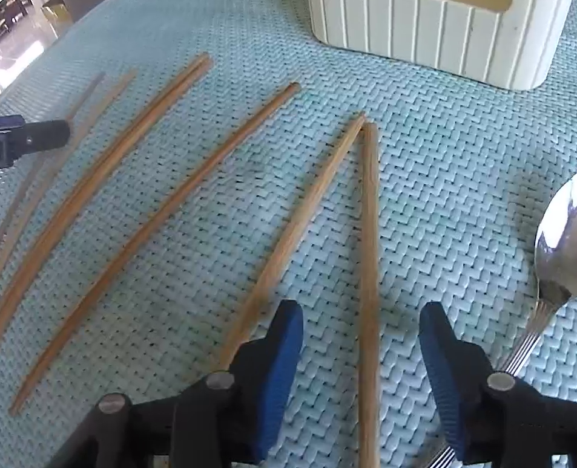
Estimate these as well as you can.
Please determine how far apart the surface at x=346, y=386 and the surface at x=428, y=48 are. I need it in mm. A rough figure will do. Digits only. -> 181
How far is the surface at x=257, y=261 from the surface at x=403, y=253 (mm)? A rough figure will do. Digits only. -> 58
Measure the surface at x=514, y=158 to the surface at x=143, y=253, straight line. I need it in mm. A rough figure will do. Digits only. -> 181
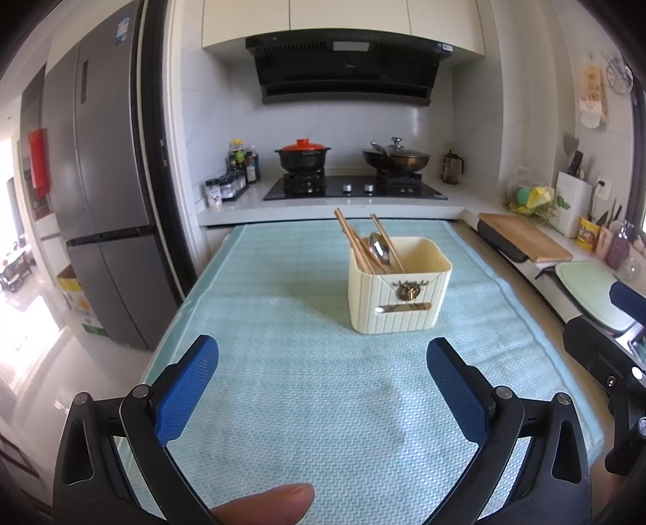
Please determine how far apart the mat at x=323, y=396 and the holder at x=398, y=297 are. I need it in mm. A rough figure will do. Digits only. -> 188
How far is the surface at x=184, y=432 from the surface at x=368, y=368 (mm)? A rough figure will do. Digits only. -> 296
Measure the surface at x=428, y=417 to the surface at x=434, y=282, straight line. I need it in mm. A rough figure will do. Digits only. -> 204
